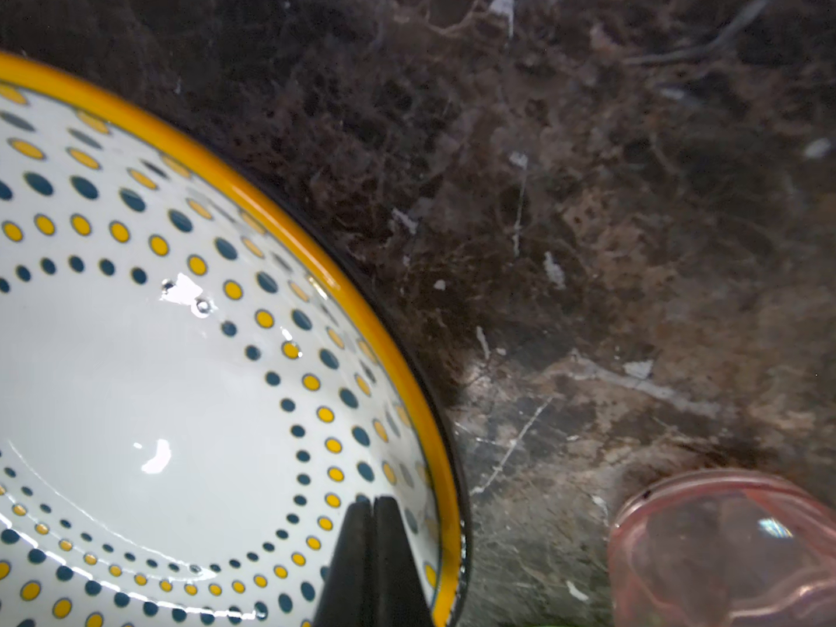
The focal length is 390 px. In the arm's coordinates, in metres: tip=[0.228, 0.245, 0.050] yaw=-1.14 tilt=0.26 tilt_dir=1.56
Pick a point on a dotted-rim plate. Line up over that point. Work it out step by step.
Dotted-rim plate: pixel (117, 375)
Going straight down, the gripper lands at: (383, 468)
Offset right in the image ~ -0.086 m
Offset up in the image ~ 0.016 m
Image right, in the arm's axes = (cos(yaw), sin(yaw)) = (cos(-1.14), sin(-1.14)) = (0.418, -0.909)
Image up, in the arm's axes = (-sin(yaw), cos(yaw)) = (0.909, 0.418)
Move = offset right * image right + offset up * image up = -0.086 * (0.418, -0.909) + 0.016 * (0.909, 0.418) = (-0.021, 0.085) m
Target = tip + move = (0.228, 0.245) + (-0.021, 0.085) = (0.207, 0.330) m
Distance to move = sqrt((-0.021)**2 + 0.085**2) = 0.088 m
Already lined up (within 0.02 m)? 0.088 >= 0.02, so no
